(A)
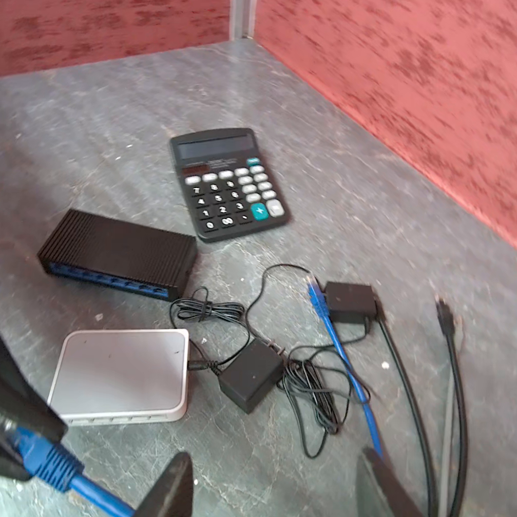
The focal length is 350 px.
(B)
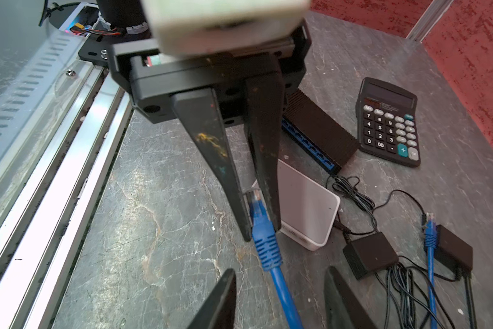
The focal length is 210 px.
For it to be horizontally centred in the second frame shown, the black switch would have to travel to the left.
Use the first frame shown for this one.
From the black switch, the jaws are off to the right as seen in the photo.
